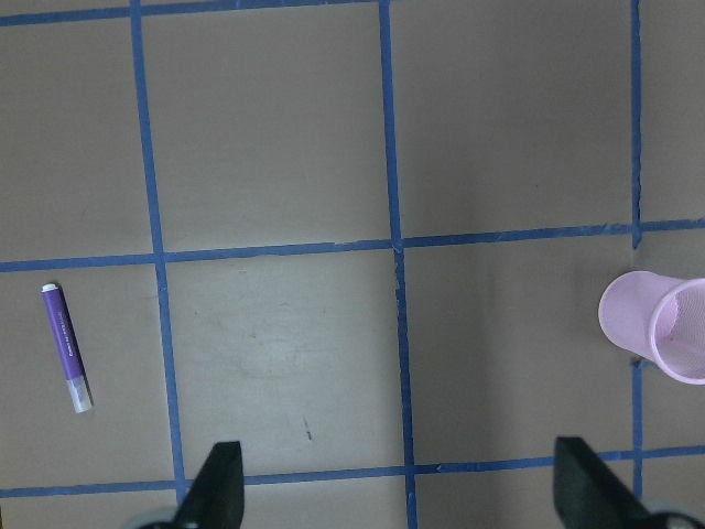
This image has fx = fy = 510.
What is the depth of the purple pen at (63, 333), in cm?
52.2
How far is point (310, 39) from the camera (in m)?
0.49
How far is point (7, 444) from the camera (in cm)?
53.2
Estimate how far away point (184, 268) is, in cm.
51.5
